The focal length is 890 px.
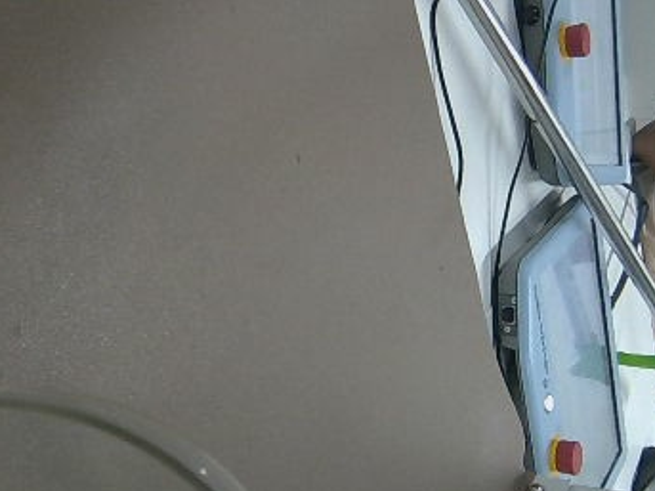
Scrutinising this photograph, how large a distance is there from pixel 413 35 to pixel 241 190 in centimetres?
14.1

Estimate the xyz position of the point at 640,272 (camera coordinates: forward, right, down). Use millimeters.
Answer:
(870, 296, 25)

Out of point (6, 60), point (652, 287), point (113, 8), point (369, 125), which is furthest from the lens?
point (652, 287)

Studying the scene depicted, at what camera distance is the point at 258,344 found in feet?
0.98

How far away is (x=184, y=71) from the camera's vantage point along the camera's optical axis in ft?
0.87

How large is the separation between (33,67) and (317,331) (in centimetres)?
15.2

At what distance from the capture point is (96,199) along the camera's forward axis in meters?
0.23

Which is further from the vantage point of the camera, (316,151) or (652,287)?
(652,287)

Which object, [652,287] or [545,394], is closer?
[545,394]

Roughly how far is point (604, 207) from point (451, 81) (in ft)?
0.71

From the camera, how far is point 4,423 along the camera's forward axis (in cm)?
20.9

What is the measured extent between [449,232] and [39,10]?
0.25 m

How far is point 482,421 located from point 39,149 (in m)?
0.30

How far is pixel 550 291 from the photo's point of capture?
2.611ft

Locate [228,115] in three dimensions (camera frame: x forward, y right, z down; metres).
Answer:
(0.284, -0.032, -0.042)

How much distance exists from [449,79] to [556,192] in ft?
0.84

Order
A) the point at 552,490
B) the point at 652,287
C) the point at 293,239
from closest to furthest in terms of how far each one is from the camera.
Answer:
the point at 293,239 < the point at 552,490 < the point at 652,287

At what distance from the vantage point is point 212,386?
0.28 m

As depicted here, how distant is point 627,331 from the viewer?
1093 millimetres

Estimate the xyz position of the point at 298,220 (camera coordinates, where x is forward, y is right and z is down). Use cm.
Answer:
(31.8, -1.0, -0.9)

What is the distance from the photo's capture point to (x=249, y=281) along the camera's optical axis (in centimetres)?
29.3

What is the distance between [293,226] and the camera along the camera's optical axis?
1.031 ft

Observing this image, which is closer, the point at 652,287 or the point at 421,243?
the point at 421,243
